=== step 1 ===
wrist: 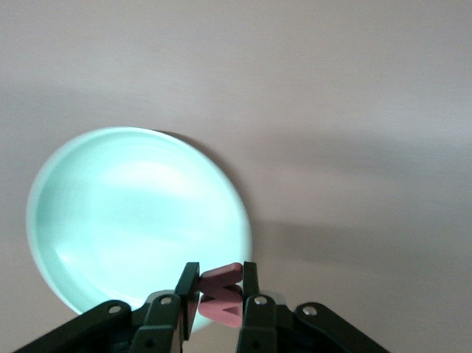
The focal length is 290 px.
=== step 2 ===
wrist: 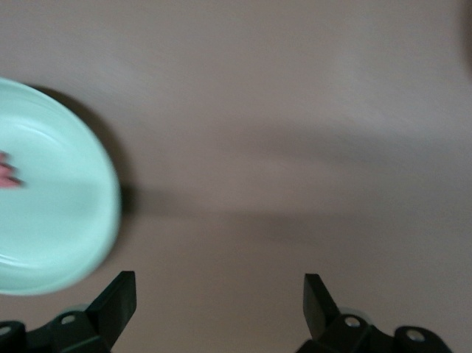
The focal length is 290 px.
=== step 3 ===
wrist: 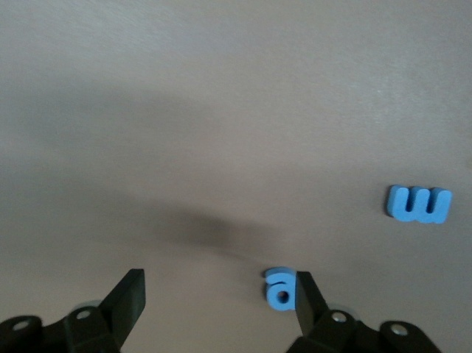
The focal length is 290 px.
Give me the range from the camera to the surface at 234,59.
about 17.8 cm
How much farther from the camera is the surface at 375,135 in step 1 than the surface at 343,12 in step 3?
7.5 cm
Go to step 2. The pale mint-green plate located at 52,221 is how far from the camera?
about 27.7 cm
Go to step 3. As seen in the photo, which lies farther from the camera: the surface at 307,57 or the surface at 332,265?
the surface at 332,265
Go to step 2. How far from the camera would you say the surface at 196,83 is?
about 26.1 cm
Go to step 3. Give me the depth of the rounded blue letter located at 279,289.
about 21.1 cm
